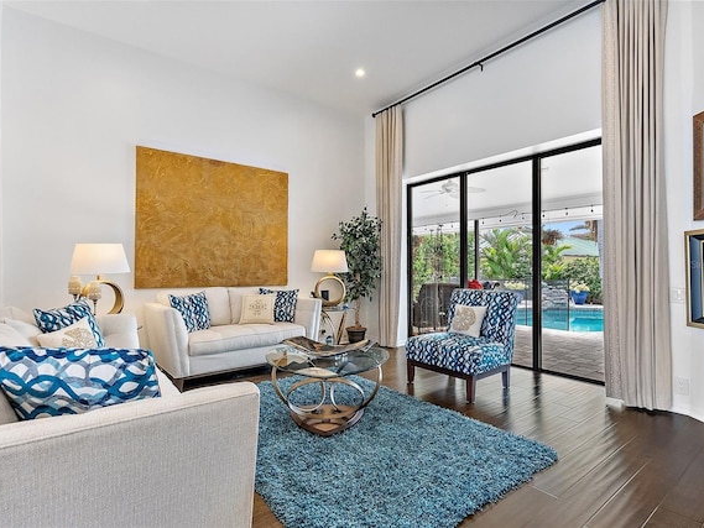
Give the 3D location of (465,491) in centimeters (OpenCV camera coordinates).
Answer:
(55, 110, 188)

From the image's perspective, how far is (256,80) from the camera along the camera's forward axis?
4.76 m

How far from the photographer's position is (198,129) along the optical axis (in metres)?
4.40

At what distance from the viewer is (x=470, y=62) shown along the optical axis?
4338mm

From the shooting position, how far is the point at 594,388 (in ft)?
11.7

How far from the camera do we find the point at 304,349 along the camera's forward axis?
2.82 metres

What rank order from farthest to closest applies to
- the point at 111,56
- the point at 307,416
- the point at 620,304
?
the point at 111,56
the point at 620,304
the point at 307,416

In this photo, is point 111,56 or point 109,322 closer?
point 109,322

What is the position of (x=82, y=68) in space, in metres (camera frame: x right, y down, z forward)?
(-2.65, -1.92, 3.69)

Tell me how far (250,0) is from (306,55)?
941mm

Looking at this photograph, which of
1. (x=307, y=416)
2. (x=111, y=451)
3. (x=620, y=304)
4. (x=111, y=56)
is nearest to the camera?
(x=111, y=451)

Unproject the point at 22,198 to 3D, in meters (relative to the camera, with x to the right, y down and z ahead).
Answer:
(-2.99, -0.59, 3.39)

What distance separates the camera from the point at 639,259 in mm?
3072

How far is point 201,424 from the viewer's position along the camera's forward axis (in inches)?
42.1

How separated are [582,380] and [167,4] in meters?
5.14

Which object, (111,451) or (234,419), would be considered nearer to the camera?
(111,451)

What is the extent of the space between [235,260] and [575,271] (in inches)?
147

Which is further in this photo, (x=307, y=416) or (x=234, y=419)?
(x=307, y=416)

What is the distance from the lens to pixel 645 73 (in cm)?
302

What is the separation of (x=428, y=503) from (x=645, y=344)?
2.33 metres

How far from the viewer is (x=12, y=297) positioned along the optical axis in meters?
3.34

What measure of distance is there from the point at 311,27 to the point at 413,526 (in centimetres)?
398

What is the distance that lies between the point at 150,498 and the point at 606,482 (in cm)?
215
